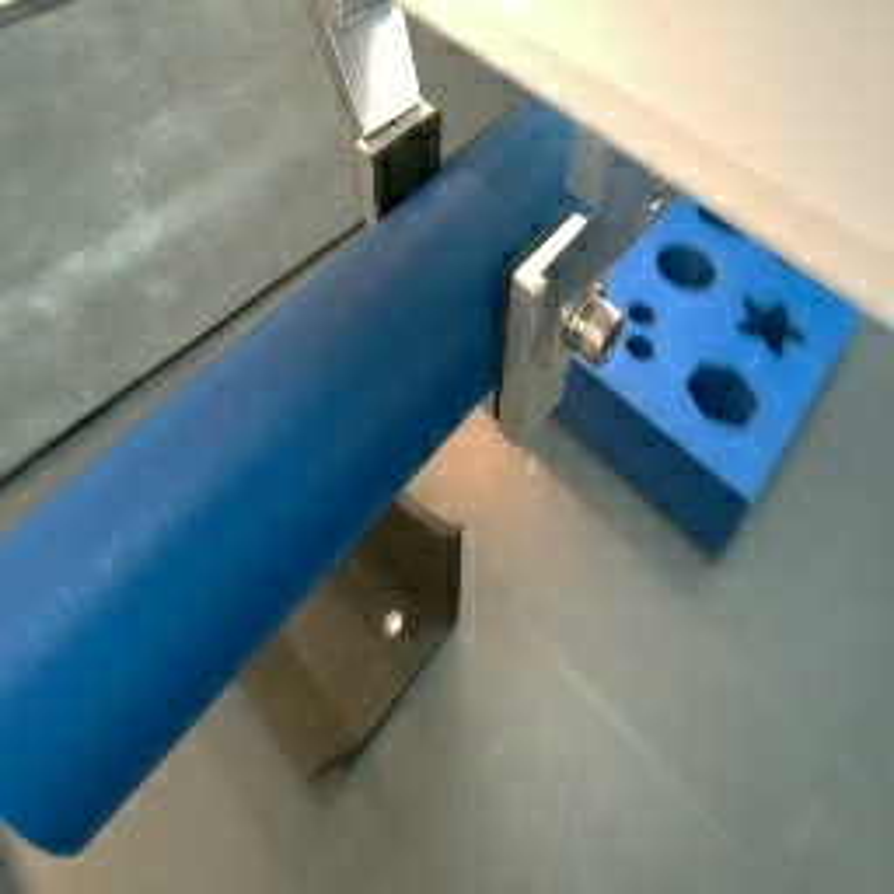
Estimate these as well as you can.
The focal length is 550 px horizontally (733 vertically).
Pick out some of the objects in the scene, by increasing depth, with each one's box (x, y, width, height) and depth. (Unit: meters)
- dark brown bracket: [244, 499, 217, 276], 0.303 m
- blue block with holes: [555, 199, 304, 356], 0.359 m

